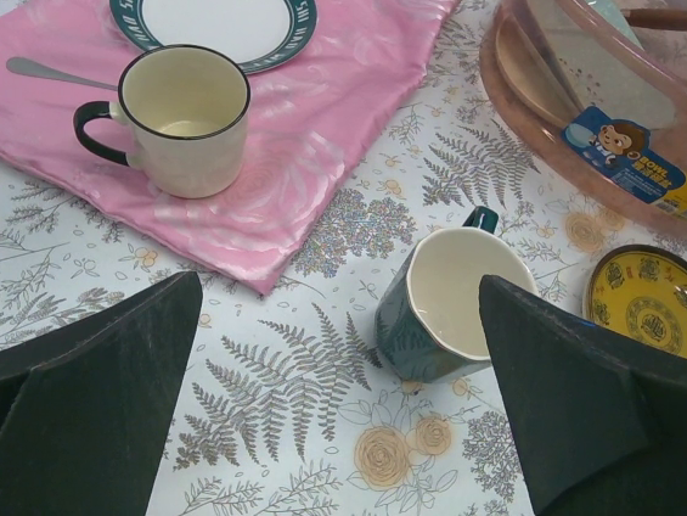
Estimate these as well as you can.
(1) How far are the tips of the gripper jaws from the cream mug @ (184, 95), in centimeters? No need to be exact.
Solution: 29 cm
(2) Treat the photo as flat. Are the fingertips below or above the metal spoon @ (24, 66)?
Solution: below
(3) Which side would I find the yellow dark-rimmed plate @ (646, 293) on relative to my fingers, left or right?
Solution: right
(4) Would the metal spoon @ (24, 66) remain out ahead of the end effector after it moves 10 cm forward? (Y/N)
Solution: Y
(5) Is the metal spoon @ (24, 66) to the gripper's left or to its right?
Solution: left
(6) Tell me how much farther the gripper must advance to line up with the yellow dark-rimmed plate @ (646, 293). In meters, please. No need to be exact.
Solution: 0.15 m
